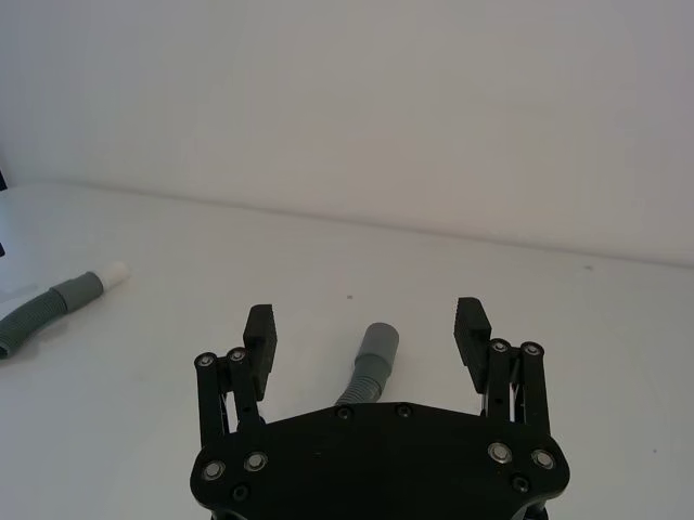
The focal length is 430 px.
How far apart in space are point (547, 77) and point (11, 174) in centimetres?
79.3

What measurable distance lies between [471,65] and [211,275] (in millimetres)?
344

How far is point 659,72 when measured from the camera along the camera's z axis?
1.304 ft

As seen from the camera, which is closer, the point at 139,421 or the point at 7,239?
the point at 139,421

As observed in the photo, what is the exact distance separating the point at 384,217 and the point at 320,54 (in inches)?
8.20

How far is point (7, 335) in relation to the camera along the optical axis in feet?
1.058

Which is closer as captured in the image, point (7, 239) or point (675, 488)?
point (675, 488)

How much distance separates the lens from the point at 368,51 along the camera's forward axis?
1.494 ft

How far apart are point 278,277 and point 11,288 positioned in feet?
0.863

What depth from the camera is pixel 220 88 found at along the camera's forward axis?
1.715 ft

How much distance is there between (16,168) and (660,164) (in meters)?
0.890

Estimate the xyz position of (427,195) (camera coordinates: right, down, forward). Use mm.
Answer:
(97, -79, 525)

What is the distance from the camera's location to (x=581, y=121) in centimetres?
43.7

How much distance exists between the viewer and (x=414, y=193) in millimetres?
529

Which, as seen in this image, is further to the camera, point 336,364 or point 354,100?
point 354,100

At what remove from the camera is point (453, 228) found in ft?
1.767

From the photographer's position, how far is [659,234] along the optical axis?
0.477 metres

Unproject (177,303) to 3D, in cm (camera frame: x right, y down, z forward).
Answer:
(-16.0, 4.1, 39.5)

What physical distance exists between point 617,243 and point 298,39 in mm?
434

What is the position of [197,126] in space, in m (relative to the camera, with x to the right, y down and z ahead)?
(-0.199, -0.176, 0.558)

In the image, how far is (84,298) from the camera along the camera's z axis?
0.384 metres
